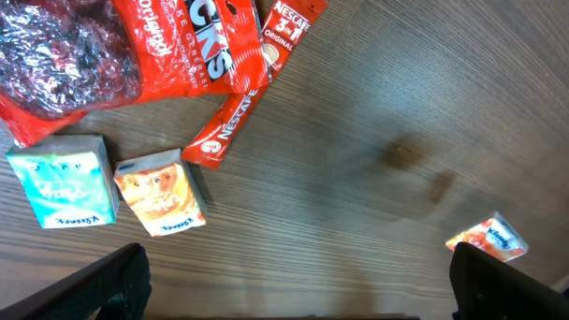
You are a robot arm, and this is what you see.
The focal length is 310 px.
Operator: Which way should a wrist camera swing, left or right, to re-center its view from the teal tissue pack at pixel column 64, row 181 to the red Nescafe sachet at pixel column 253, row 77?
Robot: right
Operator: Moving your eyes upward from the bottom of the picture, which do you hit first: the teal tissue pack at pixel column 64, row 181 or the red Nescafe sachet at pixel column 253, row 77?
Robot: the teal tissue pack
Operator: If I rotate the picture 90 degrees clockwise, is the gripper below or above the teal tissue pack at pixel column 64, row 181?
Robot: below
